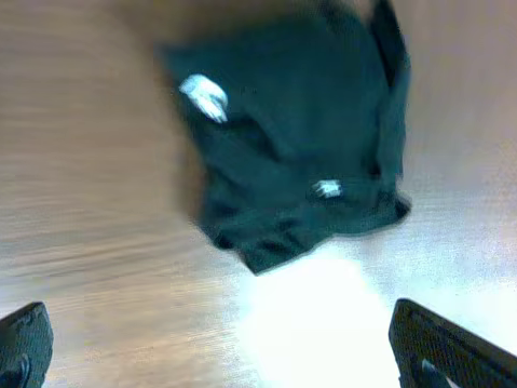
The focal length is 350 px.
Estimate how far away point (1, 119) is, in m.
0.22
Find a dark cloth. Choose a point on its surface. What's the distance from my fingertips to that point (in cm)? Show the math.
Where the fingertips would meet: at (219, 319), depth ≈ 9.5 cm
Dark cloth: at (310, 71), depth ≈ 21.8 cm
Forward = object depth − fingertip depth = 21.8 − 9.5 = 12.3 cm
Right of the fingertips ≈ 5.5 cm
Down from the fingertips ≈ -11.0 cm
Straight-line distance = √(forward² + right² + down²) = √(12.3² + 5.5² + (-11.0)²) = 17.4 cm
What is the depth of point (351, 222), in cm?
28.3
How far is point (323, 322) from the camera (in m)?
0.32
